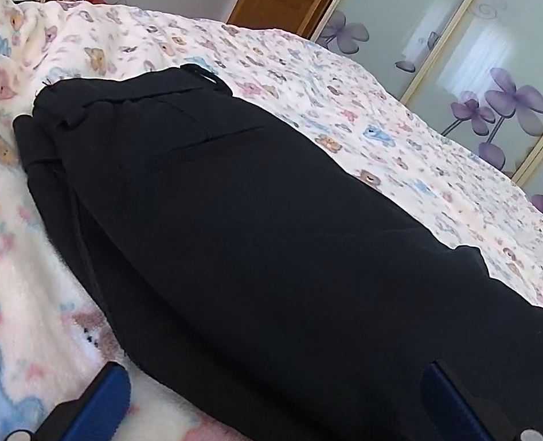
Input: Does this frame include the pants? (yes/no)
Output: Yes.
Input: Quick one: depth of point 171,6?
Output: 231.3 cm.
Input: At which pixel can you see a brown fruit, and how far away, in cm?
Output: I can't see the brown fruit here.
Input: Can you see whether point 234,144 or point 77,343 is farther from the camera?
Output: Point 234,144.
